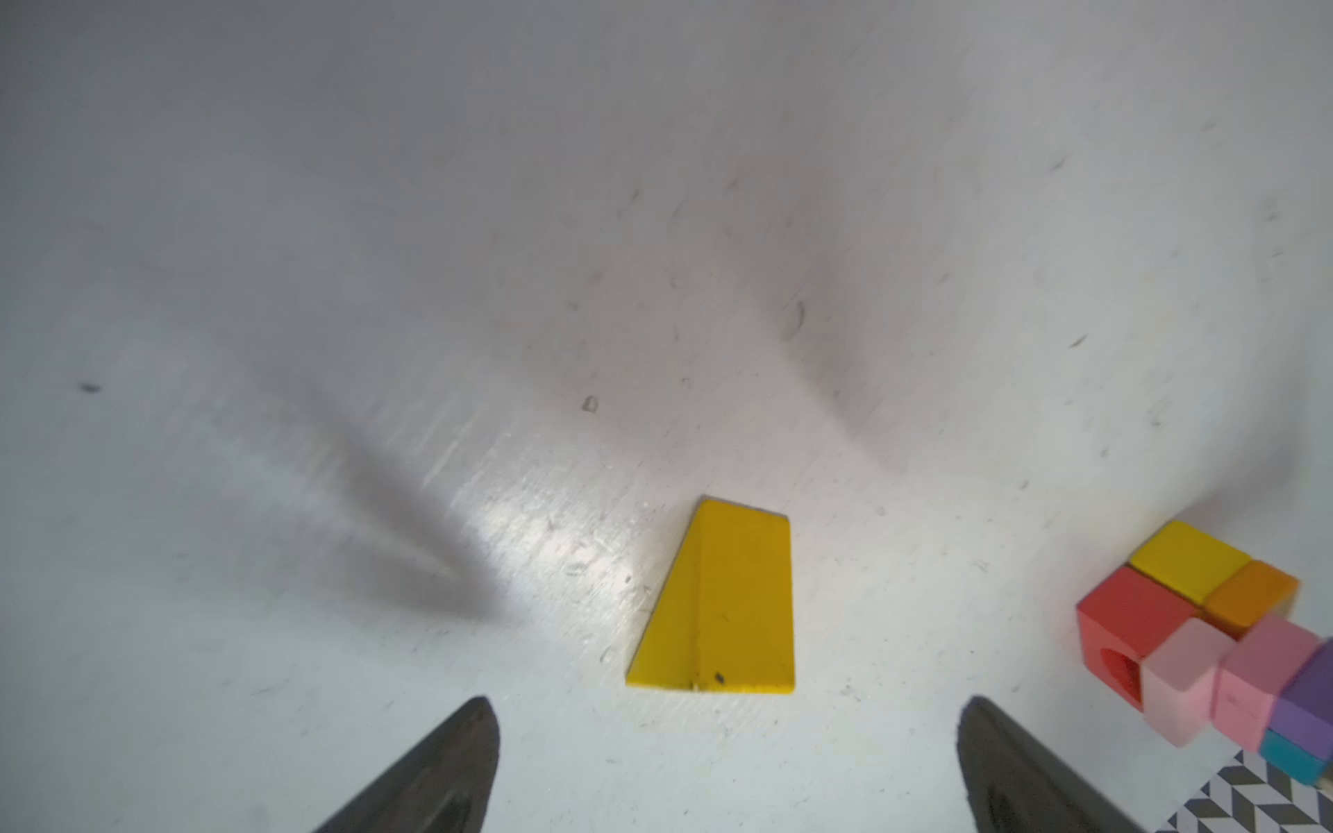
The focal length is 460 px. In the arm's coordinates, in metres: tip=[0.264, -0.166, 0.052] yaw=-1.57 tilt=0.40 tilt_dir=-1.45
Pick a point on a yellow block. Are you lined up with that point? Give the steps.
Yellow block: at (719, 637)
Going straight down, the gripper lands at: (693, 672)
Offset right in the picture ≈ 0.008 m
Offset up in the picture ≈ 0.005 m
Picture right, in the arm's axes = (cos(yaw), sin(yaw)) = (cos(-1.57), sin(-1.57)) = (0.001, -1.000)
Picture up, in the arm's axes = (-sin(yaw), cos(yaw)) = (1.000, 0.001)
Move = offset right * picture right + offset up * picture up = 0.008 * (0.001, -1.000) + 0.005 * (1.000, 0.001) = (0.005, -0.008) m
Target = tip + move = (0.264, -0.166) + (0.005, -0.008) = (0.269, -0.174) m
Length of the move = sqrt(0.005^2 + (-0.008)^2) = 0.009 m
Lined up (within 0.02 m)? 0.009 < 0.02, so yes
